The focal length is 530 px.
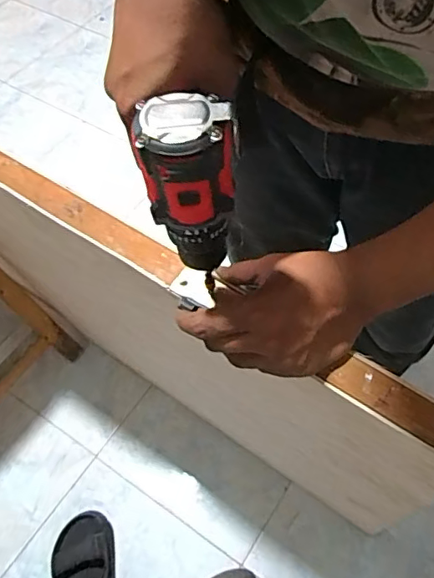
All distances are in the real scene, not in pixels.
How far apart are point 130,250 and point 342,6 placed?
0.305 meters

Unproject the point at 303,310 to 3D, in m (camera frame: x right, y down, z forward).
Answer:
(0.067, 0.016, 0.397)

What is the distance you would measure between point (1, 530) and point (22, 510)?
0.051m

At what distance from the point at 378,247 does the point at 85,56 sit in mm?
2040

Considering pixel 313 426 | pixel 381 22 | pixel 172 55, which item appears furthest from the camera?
pixel 313 426

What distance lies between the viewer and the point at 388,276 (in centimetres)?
38.0

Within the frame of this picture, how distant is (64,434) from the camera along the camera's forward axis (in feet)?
4.207

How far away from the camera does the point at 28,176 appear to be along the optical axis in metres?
0.576

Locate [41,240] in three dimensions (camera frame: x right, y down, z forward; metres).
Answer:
(-0.211, -0.060, 0.669)

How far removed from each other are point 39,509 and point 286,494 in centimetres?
52.9

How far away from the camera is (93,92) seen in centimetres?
195.4

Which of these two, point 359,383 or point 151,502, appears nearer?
point 359,383

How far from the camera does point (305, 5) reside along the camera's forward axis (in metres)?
0.324

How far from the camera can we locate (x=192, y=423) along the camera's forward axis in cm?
121.4

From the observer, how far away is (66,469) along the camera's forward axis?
1.244 meters

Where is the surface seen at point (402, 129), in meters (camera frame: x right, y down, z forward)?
(0.158, -0.136, 0.426)

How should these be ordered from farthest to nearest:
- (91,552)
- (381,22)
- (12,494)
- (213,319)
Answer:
(12,494), (91,552), (213,319), (381,22)

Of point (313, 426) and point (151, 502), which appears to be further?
point (151, 502)

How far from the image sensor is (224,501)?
114.0 cm

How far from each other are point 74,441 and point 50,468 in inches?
2.88

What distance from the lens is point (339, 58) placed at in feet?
1.169

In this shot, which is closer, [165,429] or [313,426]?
[313,426]

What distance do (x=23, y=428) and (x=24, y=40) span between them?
1611mm
